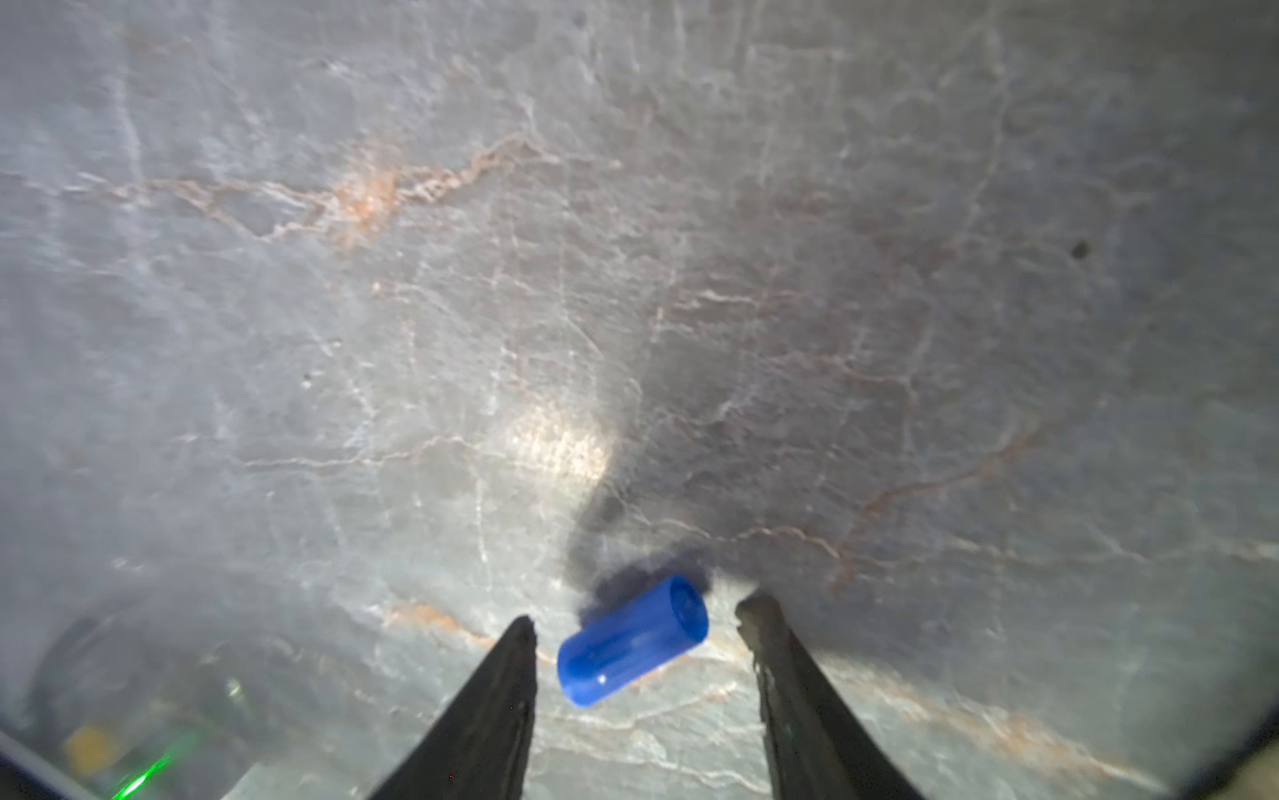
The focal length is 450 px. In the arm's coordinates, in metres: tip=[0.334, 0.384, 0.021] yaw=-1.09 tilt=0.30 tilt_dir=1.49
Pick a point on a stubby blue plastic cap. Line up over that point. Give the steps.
Stubby blue plastic cap: pixel (659, 626)
Going straight down, the gripper lands at: (642, 641)
Error right in the image ≈ 0.005 m
Error up in the image ≈ 0.008 m
Image right, in the arm's axes = (cos(yaw), sin(yaw)) = (cos(-1.09), sin(-1.09)) = (0.462, -0.887)
Image up, in the arm's axes = (-sin(yaw), cos(yaw)) = (0.887, 0.462)
Move = error right × image right + error up × image up = 0.005 × (0.462, -0.887) + 0.008 × (0.887, 0.462) = (0.009, -0.001) m
Goal = tip + move = (0.334, 0.384) + (0.009, -0.001) = (0.343, 0.383) m
Distance to move = √(0.009² + (-0.001)²) = 0.009 m
Already lined up (within 0.02 m)? 0.009 < 0.02, so yes
